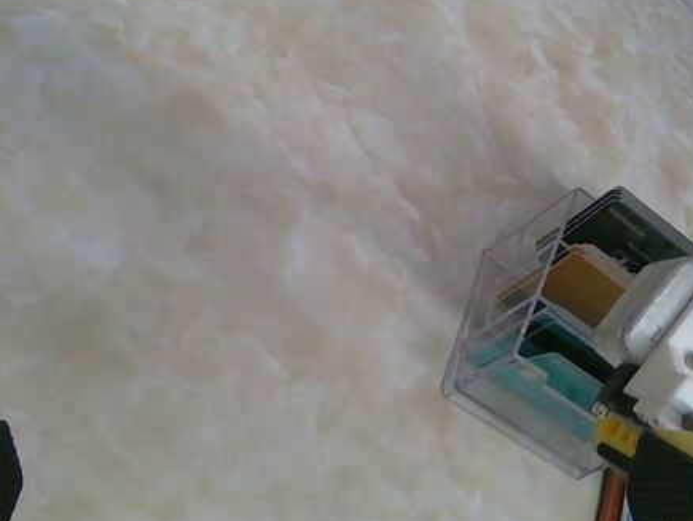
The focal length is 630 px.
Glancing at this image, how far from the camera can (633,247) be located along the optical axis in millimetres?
340

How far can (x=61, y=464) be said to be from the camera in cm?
23.6

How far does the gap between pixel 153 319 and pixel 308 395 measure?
3.15 inches

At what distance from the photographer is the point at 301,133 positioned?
33.4 centimetres

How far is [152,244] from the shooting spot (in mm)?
277

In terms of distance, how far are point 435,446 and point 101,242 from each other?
0.19m

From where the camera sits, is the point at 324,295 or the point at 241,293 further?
the point at 324,295

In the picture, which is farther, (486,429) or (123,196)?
(486,429)

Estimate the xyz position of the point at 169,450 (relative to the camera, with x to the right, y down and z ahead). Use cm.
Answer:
(-7.3, 7.8, 25.7)

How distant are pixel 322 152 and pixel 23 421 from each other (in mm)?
193

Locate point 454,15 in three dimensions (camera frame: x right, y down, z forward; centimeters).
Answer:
(7.4, -16.9, 42.5)

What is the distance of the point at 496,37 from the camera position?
44.2cm

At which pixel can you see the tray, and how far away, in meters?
[537,351], 0.320 meters

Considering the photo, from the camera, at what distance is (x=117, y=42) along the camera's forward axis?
293 millimetres

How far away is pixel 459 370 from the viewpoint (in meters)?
0.34

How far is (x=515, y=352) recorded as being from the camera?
0.31 metres

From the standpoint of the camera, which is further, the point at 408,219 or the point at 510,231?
the point at 510,231

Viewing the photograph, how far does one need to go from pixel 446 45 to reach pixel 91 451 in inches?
12.69
